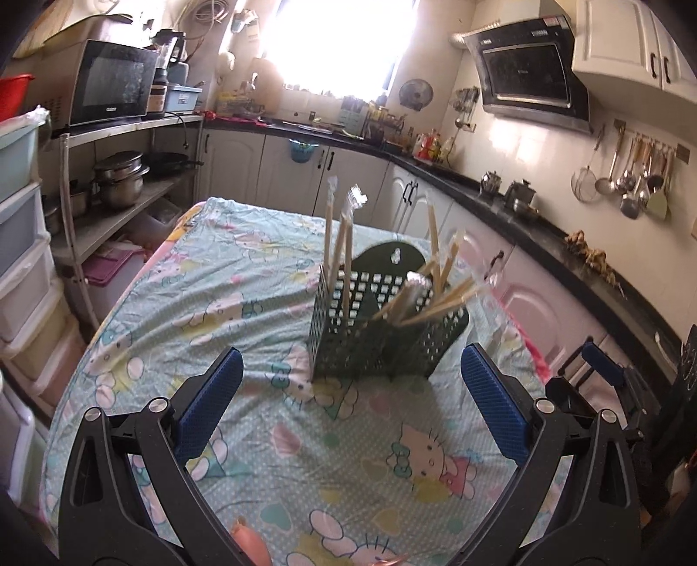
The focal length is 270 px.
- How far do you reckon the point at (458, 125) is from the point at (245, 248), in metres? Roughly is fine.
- 2.03 m.
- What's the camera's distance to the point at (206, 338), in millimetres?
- 302 mm.
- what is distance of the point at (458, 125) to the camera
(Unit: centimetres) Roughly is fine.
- 177 cm.
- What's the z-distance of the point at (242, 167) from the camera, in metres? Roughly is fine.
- 1.51 m.
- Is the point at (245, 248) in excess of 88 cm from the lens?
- No.
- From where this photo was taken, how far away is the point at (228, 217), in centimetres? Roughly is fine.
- 59 cm.
